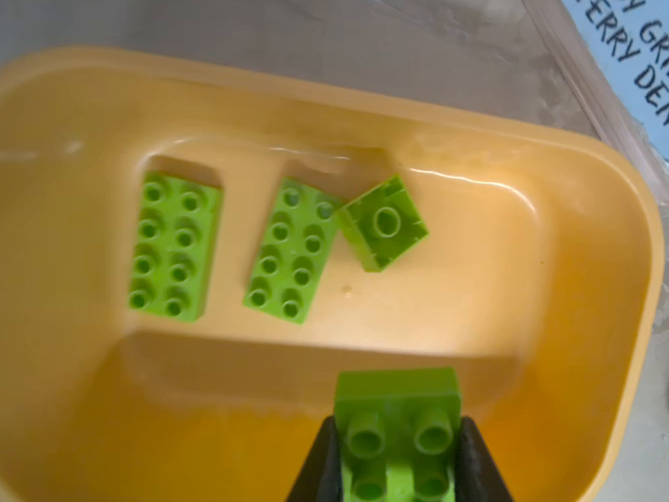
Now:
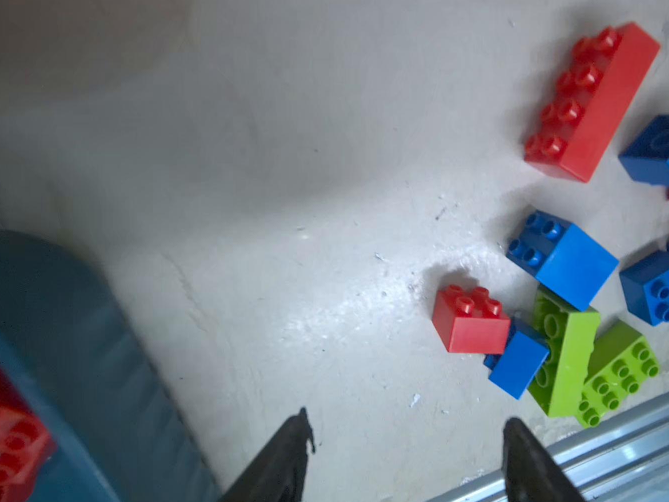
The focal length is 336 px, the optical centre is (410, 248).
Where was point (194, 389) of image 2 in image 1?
out of view
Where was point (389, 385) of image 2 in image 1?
out of view
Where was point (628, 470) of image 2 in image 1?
out of view
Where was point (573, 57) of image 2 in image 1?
out of view
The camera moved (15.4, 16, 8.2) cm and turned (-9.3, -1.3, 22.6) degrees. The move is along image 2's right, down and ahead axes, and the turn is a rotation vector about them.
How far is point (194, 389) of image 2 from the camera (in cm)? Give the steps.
Match in image 1: out of view, so can't triangulate
Depth by eye ≈ 18.2 cm
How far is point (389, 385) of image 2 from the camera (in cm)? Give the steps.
Match in image 1: out of view, so can't triangulate
Depth by eye ≈ 20.4 cm
